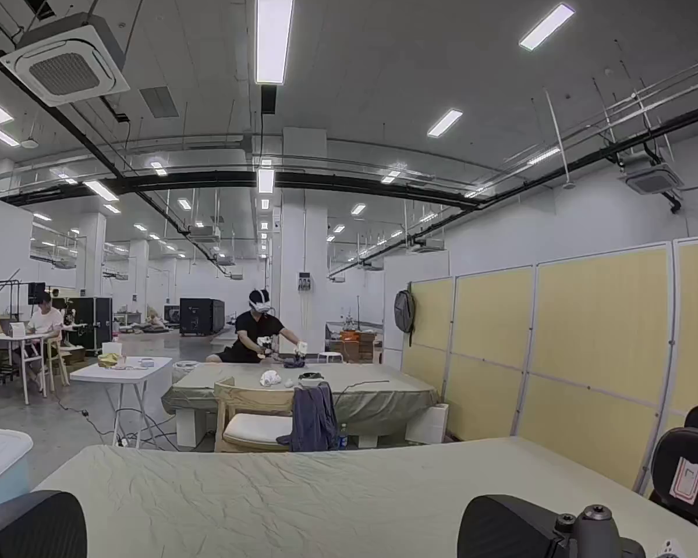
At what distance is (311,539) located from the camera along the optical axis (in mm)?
648

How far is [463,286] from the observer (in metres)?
2.807

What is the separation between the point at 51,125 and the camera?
468.7 centimetres

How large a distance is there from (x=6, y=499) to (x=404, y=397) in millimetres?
2382

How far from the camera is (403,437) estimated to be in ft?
8.183

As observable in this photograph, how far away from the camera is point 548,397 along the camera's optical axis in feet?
5.554

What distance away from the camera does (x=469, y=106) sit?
6.179 m

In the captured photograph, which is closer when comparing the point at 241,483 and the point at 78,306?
the point at 241,483

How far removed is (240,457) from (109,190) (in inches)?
252.61

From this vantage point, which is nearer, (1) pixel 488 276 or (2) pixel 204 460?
(2) pixel 204 460

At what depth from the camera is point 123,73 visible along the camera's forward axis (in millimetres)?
4334

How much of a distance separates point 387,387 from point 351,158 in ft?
23.241

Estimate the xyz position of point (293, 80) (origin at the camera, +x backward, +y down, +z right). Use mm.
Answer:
(-5556, -3765, -832)

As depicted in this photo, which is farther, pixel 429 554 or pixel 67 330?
pixel 67 330

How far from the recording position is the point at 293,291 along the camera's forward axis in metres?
7.047

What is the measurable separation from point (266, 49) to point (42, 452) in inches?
150.68

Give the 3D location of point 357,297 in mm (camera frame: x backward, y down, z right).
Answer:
(-8914, 476, 223)

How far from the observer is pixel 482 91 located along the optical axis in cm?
558.7

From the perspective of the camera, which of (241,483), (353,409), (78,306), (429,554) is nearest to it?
(429,554)

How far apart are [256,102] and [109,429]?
6309 millimetres

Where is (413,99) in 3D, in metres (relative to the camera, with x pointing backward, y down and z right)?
(-6.191, -3.631, 1.431)

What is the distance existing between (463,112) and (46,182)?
9178 millimetres

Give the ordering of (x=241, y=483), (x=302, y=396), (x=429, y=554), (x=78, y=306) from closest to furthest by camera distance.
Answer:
(x=429, y=554), (x=241, y=483), (x=302, y=396), (x=78, y=306)
